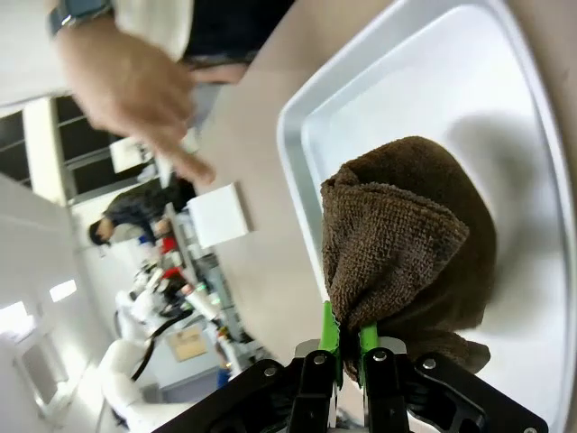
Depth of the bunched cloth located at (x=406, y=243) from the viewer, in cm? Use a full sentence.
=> The scene depth at the bunched cloth located at (x=406, y=243) is 10.6 centimetres.
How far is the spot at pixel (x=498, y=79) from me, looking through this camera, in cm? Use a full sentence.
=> The spot at pixel (x=498, y=79) sits 15.2 centimetres from the camera.
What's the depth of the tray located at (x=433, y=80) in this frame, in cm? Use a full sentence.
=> Seen from the camera, the tray located at (x=433, y=80) lies at a depth of 19.6 centimetres.
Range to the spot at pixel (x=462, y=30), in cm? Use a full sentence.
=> The distance between the lens and the spot at pixel (x=462, y=30) is 15.9 centimetres.
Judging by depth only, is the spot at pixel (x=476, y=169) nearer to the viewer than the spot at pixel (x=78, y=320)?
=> yes
